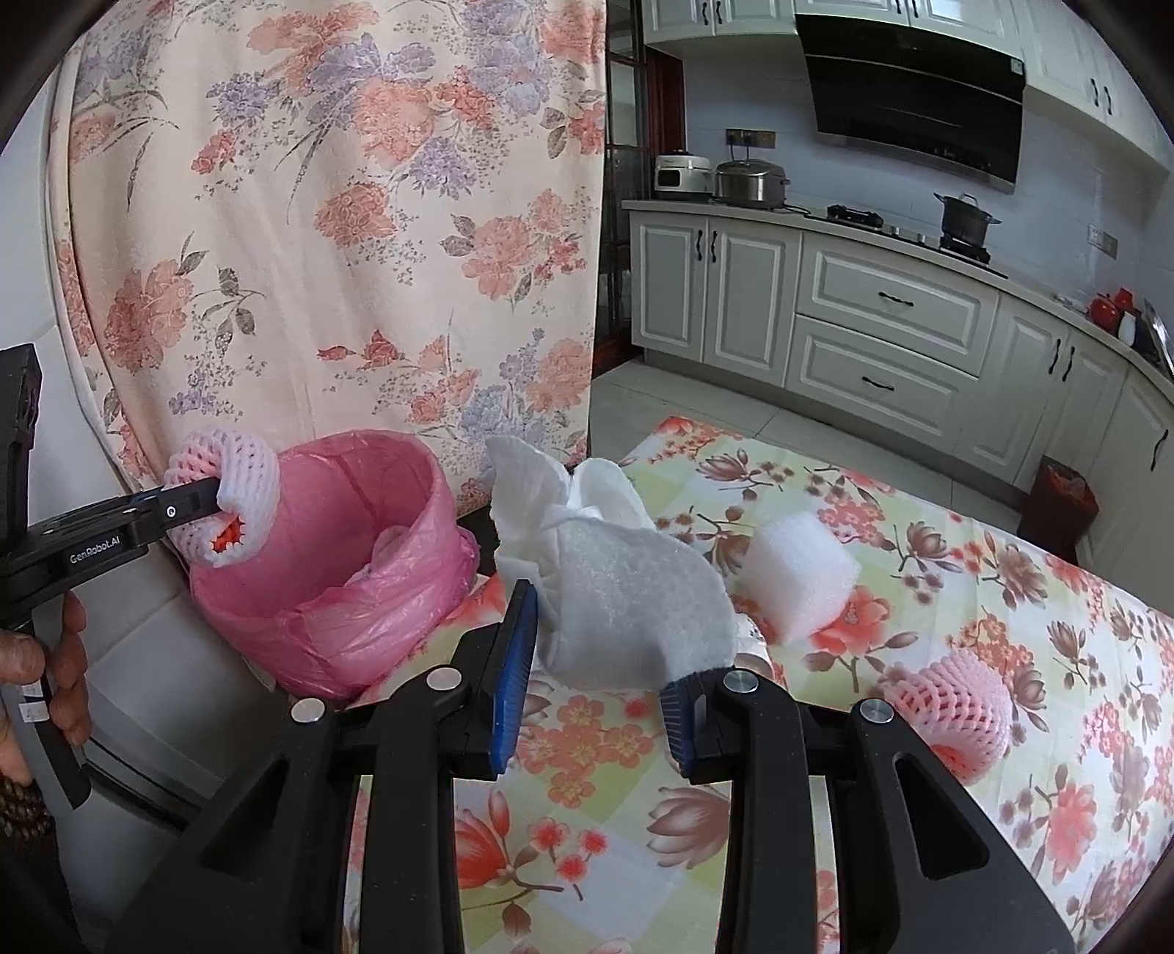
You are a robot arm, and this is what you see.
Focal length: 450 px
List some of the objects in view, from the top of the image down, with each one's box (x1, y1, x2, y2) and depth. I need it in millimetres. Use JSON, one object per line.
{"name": "white rice cooker", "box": [654, 152, 712, 201], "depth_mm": 1602}
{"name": "pink trash bin", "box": [191, 431, 478, 700], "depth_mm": 465}
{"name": "white foam block", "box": [739, 512, 860, 642], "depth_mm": 257}
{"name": "white foam block", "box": [539, 517, 737, 690], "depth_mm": 98}

